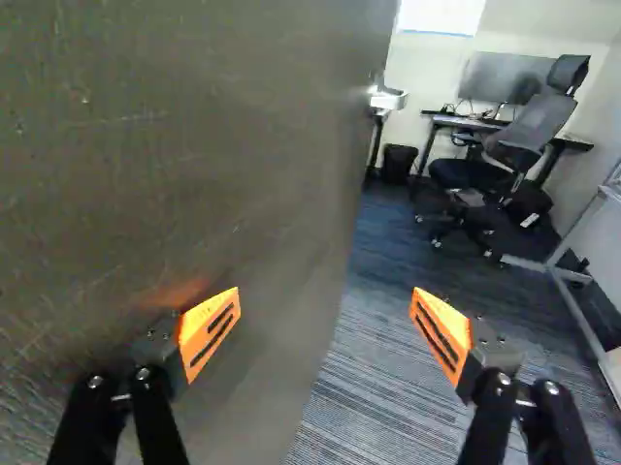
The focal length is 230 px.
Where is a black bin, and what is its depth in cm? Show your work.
Position in the image: (400, 157)
Endpoints: (396, 183), (401, 146)
Span in the image = √((401 - 396)² + (183 - 146)²) = 37 px
Physical span ≈ 41.0 cm
Distance from the camera = focal length × physical span / span in the image = 230 × 41.0 / 37 = 254.9 cm
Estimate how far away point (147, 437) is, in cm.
7.9
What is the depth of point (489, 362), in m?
0.110
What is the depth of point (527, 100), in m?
2.024
